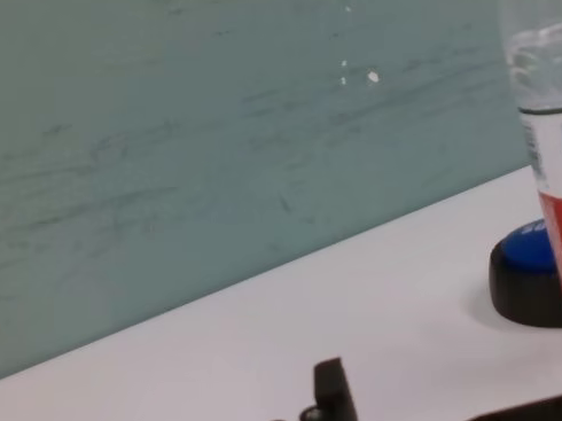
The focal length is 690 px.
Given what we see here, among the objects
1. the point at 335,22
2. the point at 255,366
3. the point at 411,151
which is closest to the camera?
the point at 255,366

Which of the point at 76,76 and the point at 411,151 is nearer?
the point at 76,76

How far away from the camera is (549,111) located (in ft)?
0.854

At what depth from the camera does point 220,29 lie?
53.5 centimetres

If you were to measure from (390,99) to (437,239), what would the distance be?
0.435 feet

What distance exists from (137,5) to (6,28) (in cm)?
9.1

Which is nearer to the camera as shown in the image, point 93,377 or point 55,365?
point 93,377

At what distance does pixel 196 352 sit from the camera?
46.7cm

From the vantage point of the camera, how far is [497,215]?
53.4 centimetres

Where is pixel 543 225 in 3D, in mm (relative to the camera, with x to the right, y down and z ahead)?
(145, 8, 376)

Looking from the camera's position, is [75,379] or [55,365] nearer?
[75,379]

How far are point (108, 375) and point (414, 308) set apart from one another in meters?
0.214

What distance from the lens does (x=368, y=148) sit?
584 mm

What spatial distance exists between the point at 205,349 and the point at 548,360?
230mm

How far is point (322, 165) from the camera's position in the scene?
576 millimetres

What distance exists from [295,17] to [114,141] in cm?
17.1

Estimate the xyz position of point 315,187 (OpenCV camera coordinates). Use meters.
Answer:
(0.029, -0.019, 0.578)

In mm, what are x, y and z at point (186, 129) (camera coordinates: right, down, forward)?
(-73, -63, 541)

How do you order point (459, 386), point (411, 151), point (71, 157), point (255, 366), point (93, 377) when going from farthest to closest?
point (411, 151) → point (71, 157) → point (93, 377) → point (255, 366) → point (459, 386)

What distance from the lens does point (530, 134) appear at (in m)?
0.276

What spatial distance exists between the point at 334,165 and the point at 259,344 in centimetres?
19.1

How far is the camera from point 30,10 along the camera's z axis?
0.498 meters

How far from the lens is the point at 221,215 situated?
1.841ft
